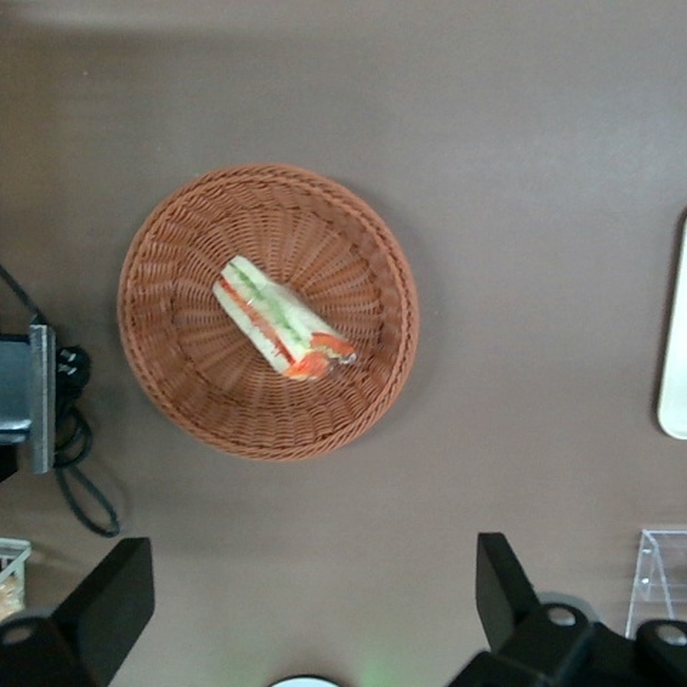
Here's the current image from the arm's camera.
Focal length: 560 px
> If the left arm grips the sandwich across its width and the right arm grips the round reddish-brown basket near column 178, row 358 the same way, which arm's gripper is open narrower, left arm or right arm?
left arm
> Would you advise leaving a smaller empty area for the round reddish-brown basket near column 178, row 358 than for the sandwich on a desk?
no
